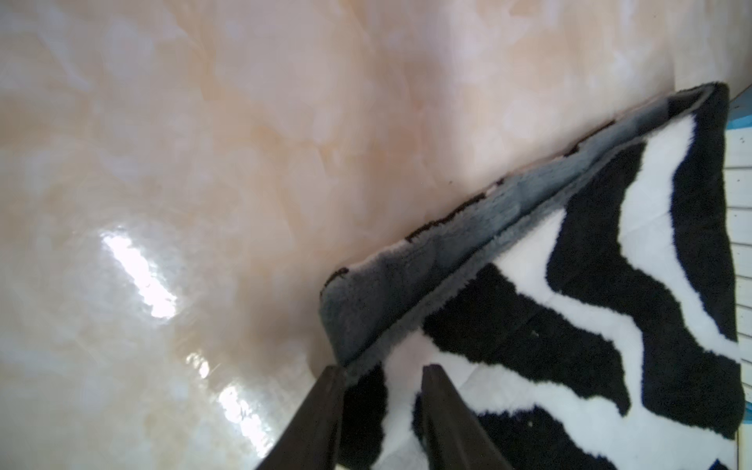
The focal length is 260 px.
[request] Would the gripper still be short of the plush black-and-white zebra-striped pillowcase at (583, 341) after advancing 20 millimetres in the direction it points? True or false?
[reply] True
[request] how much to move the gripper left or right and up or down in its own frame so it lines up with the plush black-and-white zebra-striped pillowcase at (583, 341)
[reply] Move the gripper 0.12 metres to the right and 0.03 metres down.
